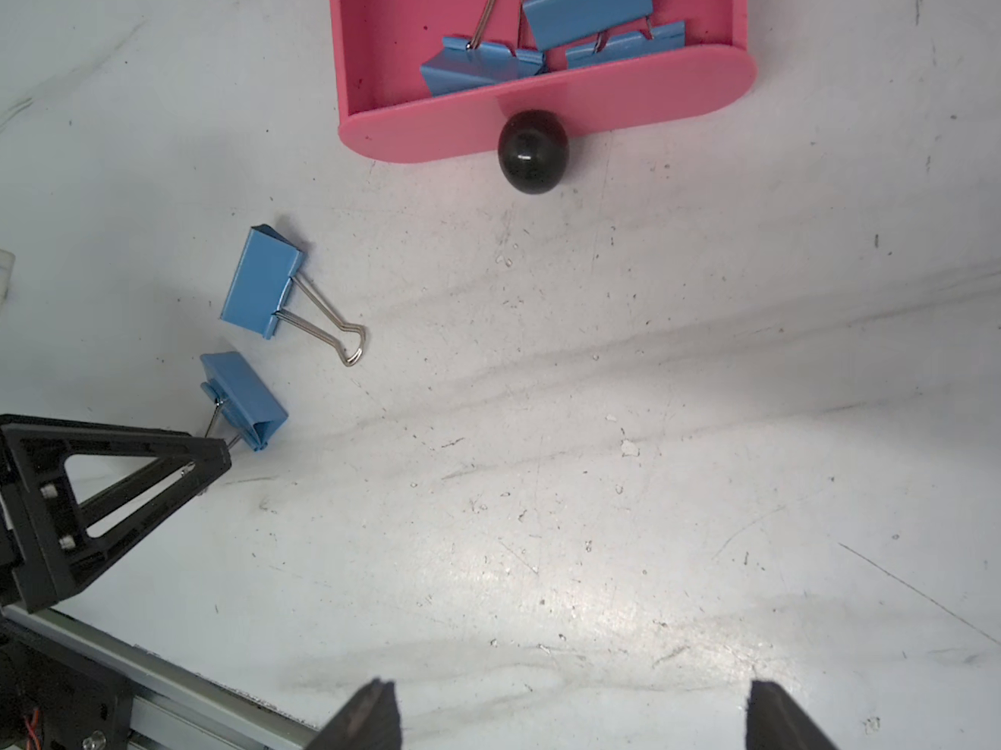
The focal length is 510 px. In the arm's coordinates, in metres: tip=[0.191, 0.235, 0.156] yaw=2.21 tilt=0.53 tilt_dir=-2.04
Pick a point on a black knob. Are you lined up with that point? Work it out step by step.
Black knob: pixel (532, 139)
Spot straight below the gripper: (656, 542)
Gap right in the picture ≈ -0.047 m
Gap up in the picture ≈ 0.158 m
Picture right, in the arm's axes = (cos(yaw), sin(yaw)) = (cos(2.21), sin(2.21)) = (-0.597, 0.803)
Picture up, in the arm's axes = (-sin(yaw), cos(yaw)) = (-0.803, -0.597)
Move = gap right × picture right + gap up × picture up = -0.047 × (-0.597, 0.803) + 0.158 × (-0.803, -0.597) = (-0.099, -0.132) m
Goal = tip + move = (0.191, 0.235) + (-0.099, -0.132) = (0.092, 0.103) m
Length of the move = √((-0.099)² + (-0.132)²) = 0.165 m
Lined up (within 0.02 m)? 0.165 ≥ 0.02, so no
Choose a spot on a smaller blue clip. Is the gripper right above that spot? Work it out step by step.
Smaller blue clip: pixel (461, 67)
Spot straight below the gripper: (656, 542)
Gap right in the picture ≈ -0.083 m
Gap up in the picture ≈ 0.198 m
Picture right, in the arm's axes = (cos(yaw), sin(yaw)) = (cos(2.21), sin(2.21)) = (-0.597, 0.803)
Picture up, in the arm's axes = (-sin(yaw), cos(yaw)) = (-0.803, -0.597)
Move = gap right × picture right + gap up × picture up = -0.083 × (-0.597, 0.803) + 0.198 × (-0.803, -0.597) = (-0.109, -0.185) m
Goal = tip + move = (0.191, 0.235) + (-0.109, -0.185) = (0.082, 0.050) m
Length of the move = √((-0.109)² + (-0.185)²) = 0.215 m
Lined up (within 0.02 m)? 0.215 ≥ 0.02, so no
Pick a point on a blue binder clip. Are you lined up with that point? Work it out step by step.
Blue binder clip: pixel (269, 269)
Spot straight below the gripper: (656, 542)
Gap right in the picture ≈ -0.198 m
Gap up in the picture ≈ 0.124 m
Picture right, in the arm's axes = (cos(yaw), sin(yaw)) = (cos(2.21), sin(2.21)) = (-0.597, 0.803)
Picture up, in the arm's axes = (-sin(yaw), cos(yaw)) = (-0.803, -0.597)
Move = gap right × picture right + gap up × picture up = -0.198 × (-0.597, 0.803) + 0.124 × (-0.803, -0.597) = (0.019, -0.233) m
Goal = tip + move = (0.191, 0.235) + (0.019, -0.233) = (0.210, 0.002) m
Length of the move = √(0.019² + (-0.233)²) = 0.234 m
Lined up (within 0.02 m)? 0.234 ≥ 0.02, so no
